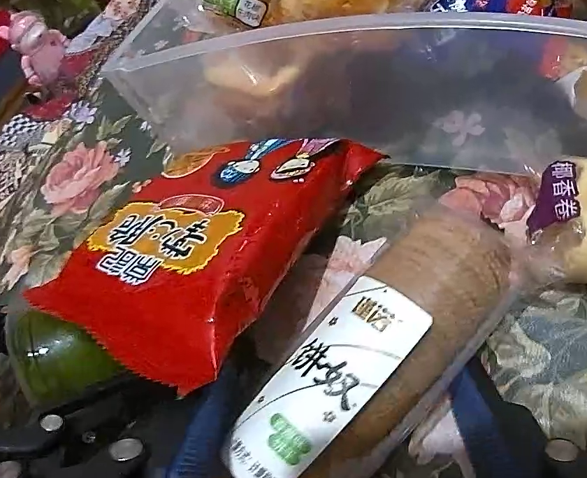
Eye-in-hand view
[request] The surface at 490,105 from the surface at 309,428, distance? A rough figure will do.
[reply] Approximately 11 centimeters.
[request] Can you tell how far the surface at 414,47 is from the camera? A rough figure will do.
[reply] Approximately 11 centimeters.
[request] What distance is the surface at 85,235 from the camera at? A rough figure will do.
[reply] Approximately 24 centimeters.
[request] Looking at this photo, what's the depth of the surface at 309,428? A rough figure will do.
[reply] Approximately 9 centimeters.
[request] What's the range from the camera to the surface at 490,105? A rough figure will do.
[reply] Approximately 12 centimeters.
[request] Which is nearest the camera out of the surface at 0,276 and the surface at 540,361?
[reply] The surface at 540,361.
[request] Estimate how far the surface at 535,134 lies from the surface at 540,361 in the physical scene. A rough figure will do.
[reply] Approximately 7 centimeters.
